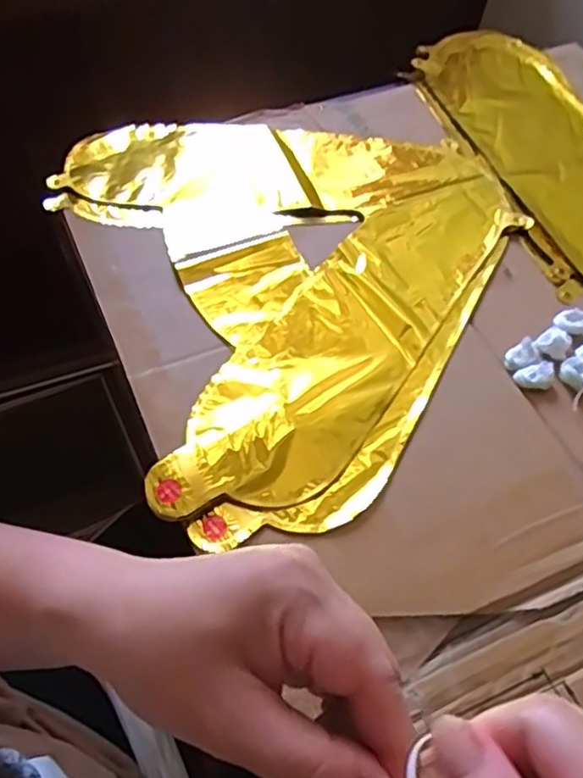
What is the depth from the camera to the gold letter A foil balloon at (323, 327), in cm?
50.9
